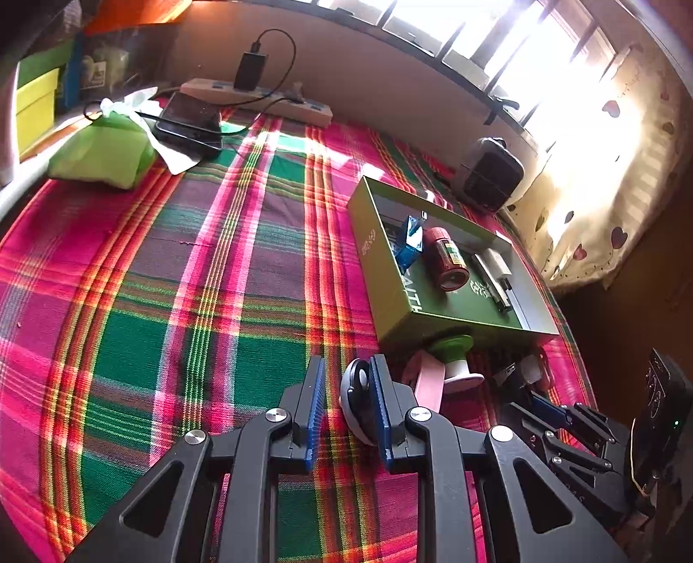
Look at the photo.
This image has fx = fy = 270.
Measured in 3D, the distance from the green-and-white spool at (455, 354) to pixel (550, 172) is 676 mm.
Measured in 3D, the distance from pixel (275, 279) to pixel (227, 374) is 67 mm.
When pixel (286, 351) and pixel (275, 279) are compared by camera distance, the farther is pixel (275, 279).
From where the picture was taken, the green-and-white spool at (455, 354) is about 156 mm away.
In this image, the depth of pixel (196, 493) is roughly 42 mm.
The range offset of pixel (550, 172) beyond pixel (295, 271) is 336 mm.
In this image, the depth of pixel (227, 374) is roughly 115 mm.
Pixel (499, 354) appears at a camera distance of 216 mm.
